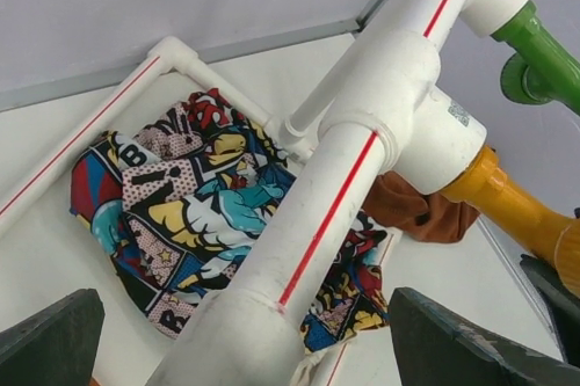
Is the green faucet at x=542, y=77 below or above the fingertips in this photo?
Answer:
above
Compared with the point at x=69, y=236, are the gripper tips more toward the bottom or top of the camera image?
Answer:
bottom
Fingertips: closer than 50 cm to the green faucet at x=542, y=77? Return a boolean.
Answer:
true
